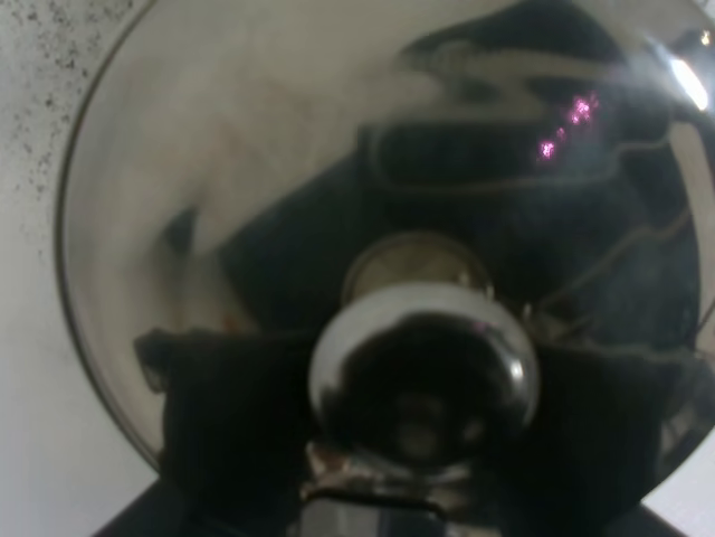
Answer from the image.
I need the actual distance from the point at (34, 446) to the point at (27, 266), not the on-screen one. Use centimetres. A rough figure will do.
Answer:
5
The point at (97, 495) — depth? Use centimetres. A rough figure will do.
Answer:
19
the point at (34, 446) further from lens than the point at (59, 86)
Answer:
yes
Which one is closer up, the point at (26, 185) or the point at (127, 500)?
Answer:
point at (26, 185)
Distance from the point at (59, 86) to the point at (127, 500)? Use centimetres. A rough figure will do.
Answer:
11
From where this photo was taken, how far away is the point at (27, 266)? Use centimetres. A rough figure will do.
Answer:
17
